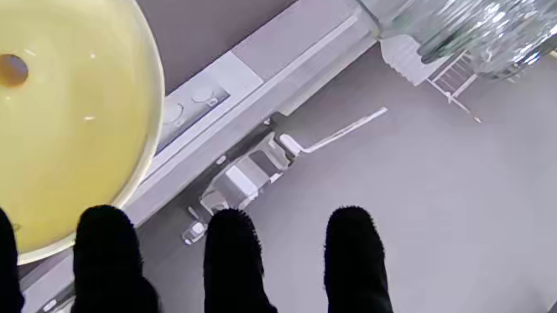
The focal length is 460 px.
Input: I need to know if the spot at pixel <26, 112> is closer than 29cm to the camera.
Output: yes
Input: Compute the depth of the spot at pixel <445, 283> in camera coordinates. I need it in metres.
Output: 0.473m
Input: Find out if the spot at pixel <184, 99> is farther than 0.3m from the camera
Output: yes
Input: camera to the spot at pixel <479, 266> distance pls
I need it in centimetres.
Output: 48.6cm
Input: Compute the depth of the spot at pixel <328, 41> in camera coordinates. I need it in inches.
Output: 22.1in
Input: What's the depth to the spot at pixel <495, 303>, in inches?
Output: 18.7in
